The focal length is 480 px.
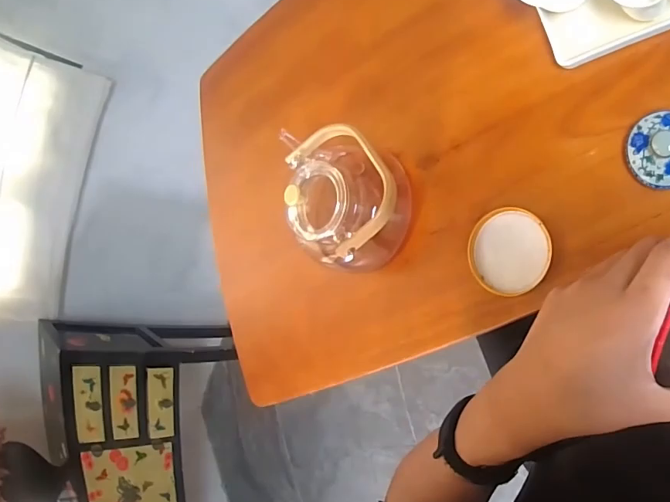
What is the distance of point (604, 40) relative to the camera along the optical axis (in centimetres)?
36.1

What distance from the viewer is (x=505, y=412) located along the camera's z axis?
24.1 cm

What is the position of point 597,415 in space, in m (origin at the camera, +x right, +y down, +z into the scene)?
(0.129, 0.092, 0.213)

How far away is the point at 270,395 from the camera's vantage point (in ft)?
2.165

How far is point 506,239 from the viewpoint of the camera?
429 millimetres

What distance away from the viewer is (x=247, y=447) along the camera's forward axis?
1.940m

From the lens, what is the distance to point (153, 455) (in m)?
1.390

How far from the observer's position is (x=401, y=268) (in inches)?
20.80

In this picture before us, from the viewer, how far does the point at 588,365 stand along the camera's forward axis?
0.214m

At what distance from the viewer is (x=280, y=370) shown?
0.645 metres

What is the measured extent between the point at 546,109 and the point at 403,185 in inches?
6.41

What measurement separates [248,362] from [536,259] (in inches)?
17.89

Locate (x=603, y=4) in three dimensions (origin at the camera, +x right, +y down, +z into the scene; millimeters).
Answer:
(245, -237, 355)

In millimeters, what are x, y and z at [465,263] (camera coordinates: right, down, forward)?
(131, 13, 469)
